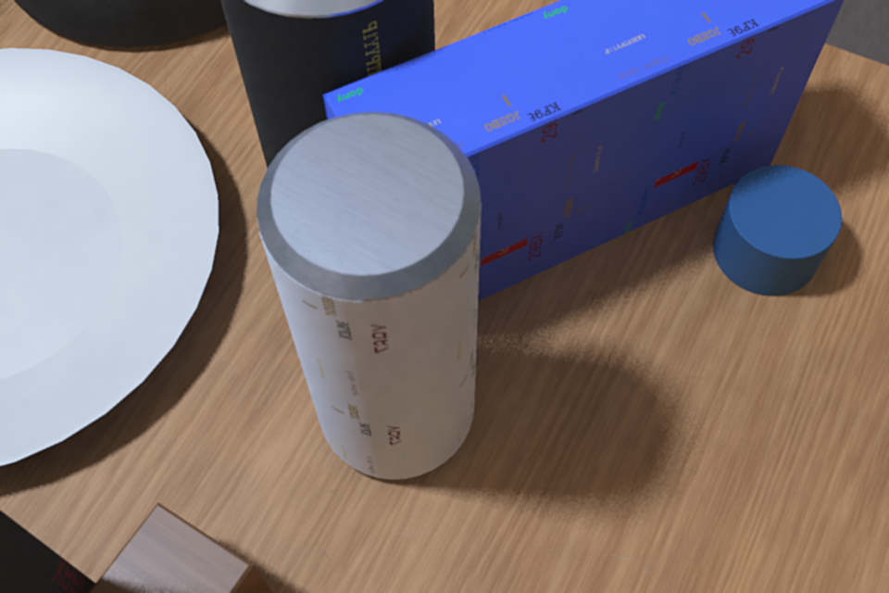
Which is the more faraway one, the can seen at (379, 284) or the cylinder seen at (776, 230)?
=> cylinder
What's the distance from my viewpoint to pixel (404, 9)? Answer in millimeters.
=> 305
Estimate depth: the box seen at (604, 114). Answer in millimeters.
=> 315
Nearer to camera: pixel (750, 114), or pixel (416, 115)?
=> pixel (416, 115)
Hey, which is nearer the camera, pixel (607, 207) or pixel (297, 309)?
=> pixel (297, 309)
